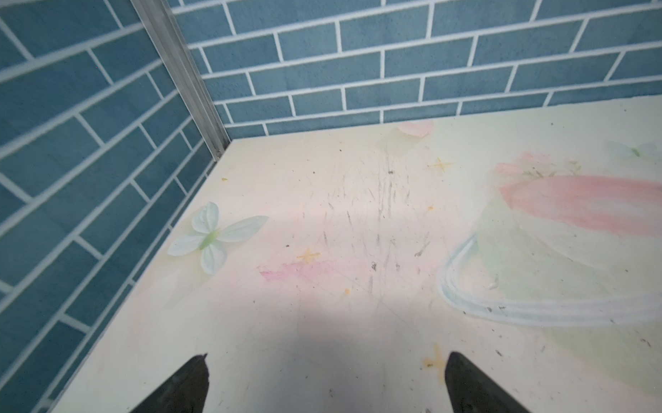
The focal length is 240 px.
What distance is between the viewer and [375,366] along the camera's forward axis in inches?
6.48

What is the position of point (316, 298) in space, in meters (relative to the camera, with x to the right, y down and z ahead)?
(-0.013, 0.076, 0.207)

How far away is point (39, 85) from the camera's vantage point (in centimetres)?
22.7

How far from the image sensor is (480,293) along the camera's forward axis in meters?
0.19

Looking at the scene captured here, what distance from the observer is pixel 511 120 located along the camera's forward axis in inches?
13.84

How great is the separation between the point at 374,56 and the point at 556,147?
10.24 inches

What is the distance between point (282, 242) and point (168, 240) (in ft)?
0.48

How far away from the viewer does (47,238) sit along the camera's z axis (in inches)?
8.67

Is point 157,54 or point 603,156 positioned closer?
point 603,156

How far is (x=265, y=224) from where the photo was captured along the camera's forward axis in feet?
0.92

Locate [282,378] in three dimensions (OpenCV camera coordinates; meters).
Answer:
(-0.035, 0.117, 0.167)

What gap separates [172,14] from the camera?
1.172 ft

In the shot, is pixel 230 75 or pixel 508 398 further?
pixel 230 75

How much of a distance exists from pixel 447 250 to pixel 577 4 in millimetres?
345

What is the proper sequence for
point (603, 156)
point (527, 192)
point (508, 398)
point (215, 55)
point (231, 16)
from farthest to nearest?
1. point (215, 55)
2. point (231, 16)
3. point (603, 156)
4. point (527, 192)
5. point (508, 398)

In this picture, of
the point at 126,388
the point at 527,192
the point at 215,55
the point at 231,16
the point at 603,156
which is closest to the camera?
the point at 126,388

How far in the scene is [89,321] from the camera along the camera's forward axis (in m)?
0.25

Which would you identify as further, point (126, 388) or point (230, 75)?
point (230, 75)

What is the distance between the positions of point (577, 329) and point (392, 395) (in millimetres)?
136

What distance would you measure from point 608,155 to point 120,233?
0.57m

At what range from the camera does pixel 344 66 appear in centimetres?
38.0

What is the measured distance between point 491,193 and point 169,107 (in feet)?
1.50

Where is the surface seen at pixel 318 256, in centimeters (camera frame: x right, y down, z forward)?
(-1.3, 4.7, 23.7)
